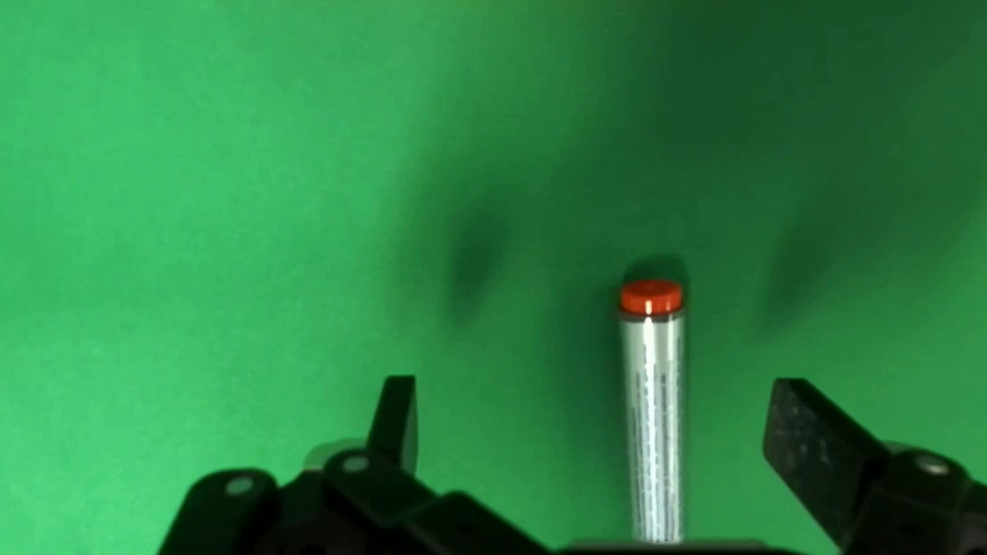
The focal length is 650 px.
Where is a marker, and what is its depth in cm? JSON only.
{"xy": [656, 420], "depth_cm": 19.6}
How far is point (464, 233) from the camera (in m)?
0.193
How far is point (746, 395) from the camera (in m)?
0.209
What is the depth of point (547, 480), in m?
0.222
